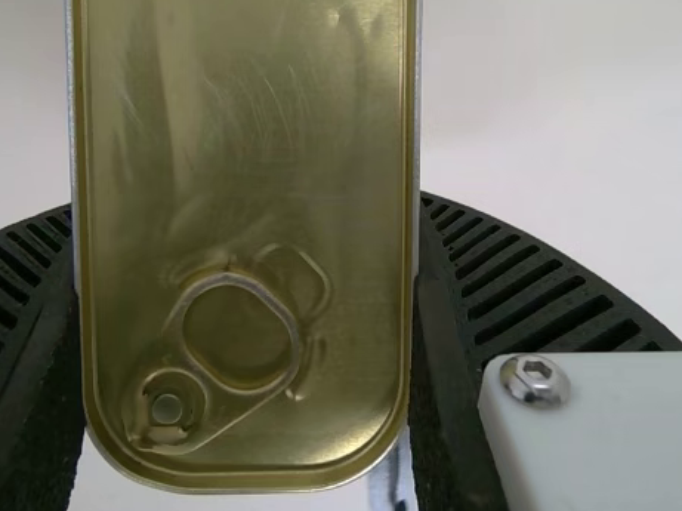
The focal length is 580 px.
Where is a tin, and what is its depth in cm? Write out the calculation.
Position in the image: (247, 95)
Opposite edges: (73, 188), (418, 183)
Apparent size = √((418 - 73)² + (188 - 183)²) = 345 px
Physical size ≈ 5.3 cm
Depth = focal length × physical size / apparent size = 580 × 5.3 / 345 = 8.9 cm
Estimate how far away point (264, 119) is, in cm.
8.8
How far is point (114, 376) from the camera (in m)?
0.089
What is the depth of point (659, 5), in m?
0.245
